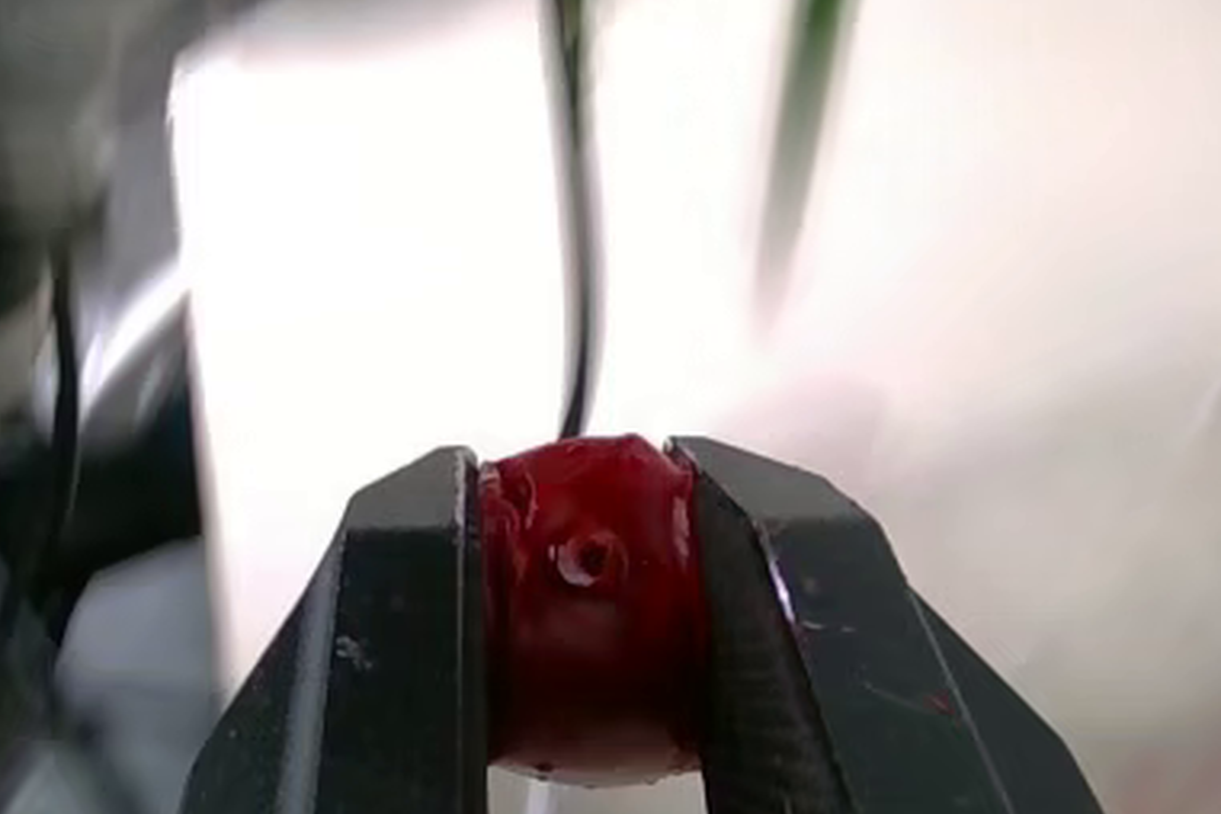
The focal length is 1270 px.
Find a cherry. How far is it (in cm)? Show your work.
Location: (584, 604)
Endpoints: (586, 439), (603, 778)
Size in the image = sqrt((603 - 586)^2 + (778 - 439)^2) = 339 px
True size: about 2.4 cm
Distance = focal length * true size / size in the image = 1270 * 2.4 / 339 = 9.0 cm
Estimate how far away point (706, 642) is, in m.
0.083
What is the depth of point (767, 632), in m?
0.071
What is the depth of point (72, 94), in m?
0.212
